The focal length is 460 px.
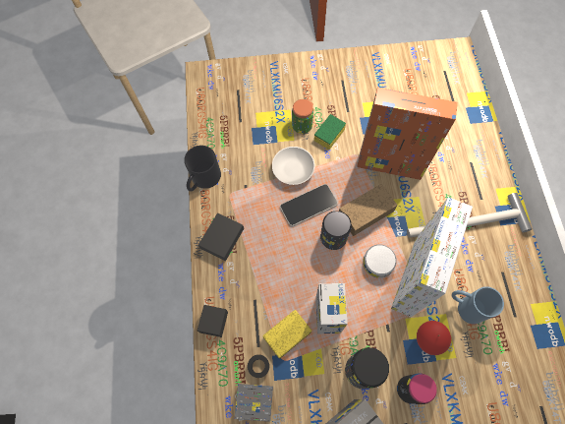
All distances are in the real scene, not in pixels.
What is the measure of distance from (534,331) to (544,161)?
1227mm

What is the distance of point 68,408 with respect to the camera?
1780 mm

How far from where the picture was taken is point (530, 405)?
3.647 ft

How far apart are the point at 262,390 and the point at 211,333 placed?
182mm

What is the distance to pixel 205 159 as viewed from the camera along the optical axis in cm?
135.9

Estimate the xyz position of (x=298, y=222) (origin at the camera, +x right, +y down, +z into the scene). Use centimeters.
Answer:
(4.4, 3.0, 129.0)

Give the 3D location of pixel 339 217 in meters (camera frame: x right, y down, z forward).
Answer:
(0.146, 0.015, 1.184)

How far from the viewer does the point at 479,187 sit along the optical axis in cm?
132.7

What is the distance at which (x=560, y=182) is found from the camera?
6.823 ft

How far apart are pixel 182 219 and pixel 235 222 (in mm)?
845

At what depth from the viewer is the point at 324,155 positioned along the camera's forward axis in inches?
54.17

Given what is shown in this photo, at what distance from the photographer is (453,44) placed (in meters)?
1.520

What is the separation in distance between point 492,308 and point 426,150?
42.9 cm

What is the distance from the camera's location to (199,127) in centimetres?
142.1

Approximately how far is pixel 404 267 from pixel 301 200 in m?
0.337

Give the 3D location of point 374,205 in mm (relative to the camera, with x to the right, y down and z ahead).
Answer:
(252, -19, 1259)

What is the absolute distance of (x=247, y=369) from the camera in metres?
1.159
